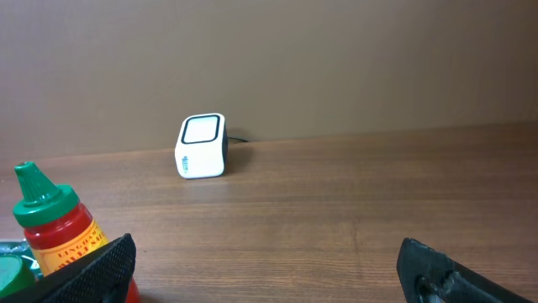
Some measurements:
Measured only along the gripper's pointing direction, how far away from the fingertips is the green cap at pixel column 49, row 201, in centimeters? around 9.7 cm
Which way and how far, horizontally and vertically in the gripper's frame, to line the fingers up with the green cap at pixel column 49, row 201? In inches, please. 6.5 in left, 1.9 in down
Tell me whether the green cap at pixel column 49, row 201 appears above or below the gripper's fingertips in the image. above
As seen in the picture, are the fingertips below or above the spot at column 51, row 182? below
